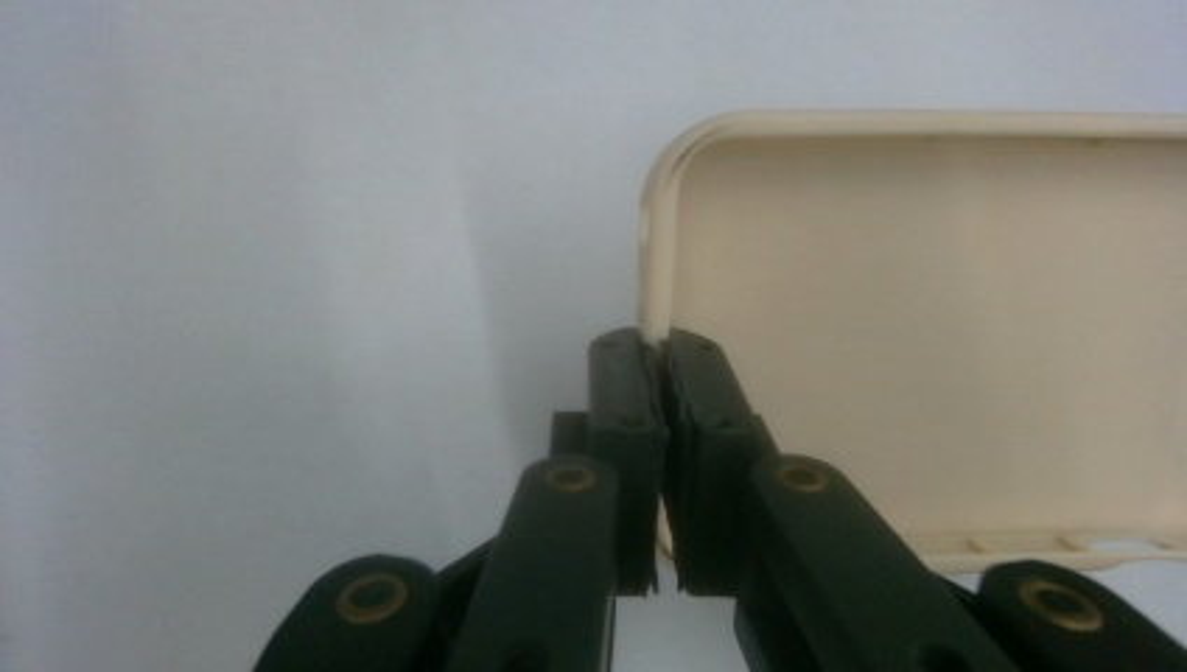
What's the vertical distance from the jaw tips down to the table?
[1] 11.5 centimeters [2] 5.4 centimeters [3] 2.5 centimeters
2
